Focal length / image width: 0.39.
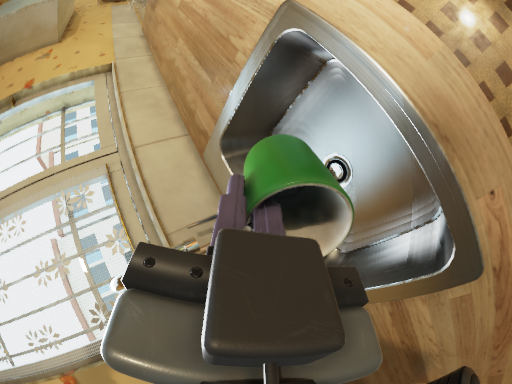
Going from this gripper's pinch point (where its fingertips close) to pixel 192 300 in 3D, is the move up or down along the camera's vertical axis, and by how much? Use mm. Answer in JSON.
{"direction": "down", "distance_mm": 35}

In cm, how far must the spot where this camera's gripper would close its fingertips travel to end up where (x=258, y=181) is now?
3.3

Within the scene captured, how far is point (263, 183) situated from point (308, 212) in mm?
84

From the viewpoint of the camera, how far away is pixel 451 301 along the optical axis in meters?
0.170

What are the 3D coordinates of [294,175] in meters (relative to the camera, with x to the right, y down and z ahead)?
(0.022, -0.009, 0.112)

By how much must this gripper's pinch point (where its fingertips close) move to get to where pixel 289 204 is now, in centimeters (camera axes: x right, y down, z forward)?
(4.2, 1.4, 5.1)

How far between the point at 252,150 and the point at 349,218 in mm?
105

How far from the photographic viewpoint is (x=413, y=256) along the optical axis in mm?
274

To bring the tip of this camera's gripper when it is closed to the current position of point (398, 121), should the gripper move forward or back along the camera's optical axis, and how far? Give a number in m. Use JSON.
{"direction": "forward", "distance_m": 0.035}

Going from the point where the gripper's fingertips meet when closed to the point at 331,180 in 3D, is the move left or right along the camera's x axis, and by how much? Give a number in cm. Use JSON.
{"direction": "right", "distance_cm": 5.2}

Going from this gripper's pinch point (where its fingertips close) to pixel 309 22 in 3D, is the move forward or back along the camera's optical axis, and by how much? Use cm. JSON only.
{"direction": "forward", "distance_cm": 6.3}

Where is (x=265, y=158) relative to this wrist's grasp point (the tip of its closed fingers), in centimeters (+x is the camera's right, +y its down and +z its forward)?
(1.4, -2.4, -1.1)

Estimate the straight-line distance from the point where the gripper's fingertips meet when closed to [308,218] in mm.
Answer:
66

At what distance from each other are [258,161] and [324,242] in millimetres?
83

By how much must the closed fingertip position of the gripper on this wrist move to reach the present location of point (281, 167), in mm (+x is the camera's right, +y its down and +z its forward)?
(23, -15, -34)

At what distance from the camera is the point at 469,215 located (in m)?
0.143

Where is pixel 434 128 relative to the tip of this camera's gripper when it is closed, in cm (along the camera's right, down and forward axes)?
(21.9, -7.5, 0.3)

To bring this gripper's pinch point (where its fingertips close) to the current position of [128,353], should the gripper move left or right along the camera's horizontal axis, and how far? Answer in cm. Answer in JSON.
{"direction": "left", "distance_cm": 2.8}

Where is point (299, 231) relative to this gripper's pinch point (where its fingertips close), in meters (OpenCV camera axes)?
(0.046, 0.036, 0.017)

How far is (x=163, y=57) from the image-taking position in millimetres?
659
